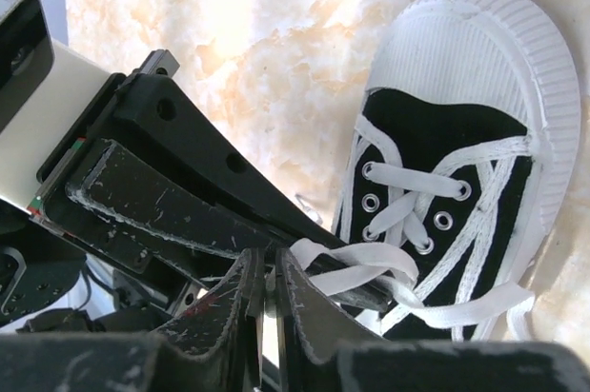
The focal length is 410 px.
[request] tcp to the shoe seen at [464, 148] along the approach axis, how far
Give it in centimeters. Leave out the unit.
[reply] 4.6
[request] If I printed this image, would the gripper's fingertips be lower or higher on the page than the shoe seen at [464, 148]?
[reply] lower
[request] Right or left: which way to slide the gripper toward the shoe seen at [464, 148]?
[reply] right
